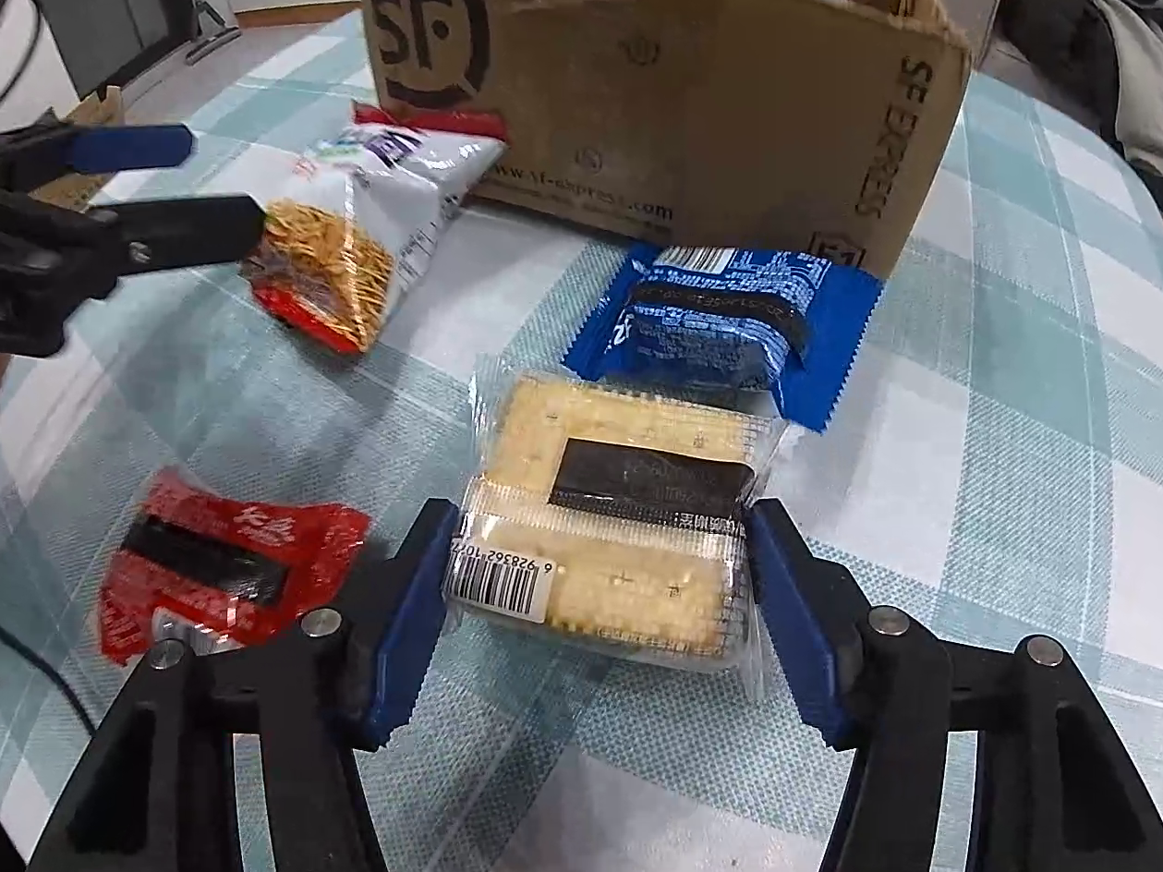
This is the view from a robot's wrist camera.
Suppose the image were accidentally flipped left-to-right. On which side of centre would the puffy red crisp bag seen at (214, 572) then be, left or right?
right
Is the right half of the image free of the part of the puffy red crisp bag seen at (214, 572)?
yes
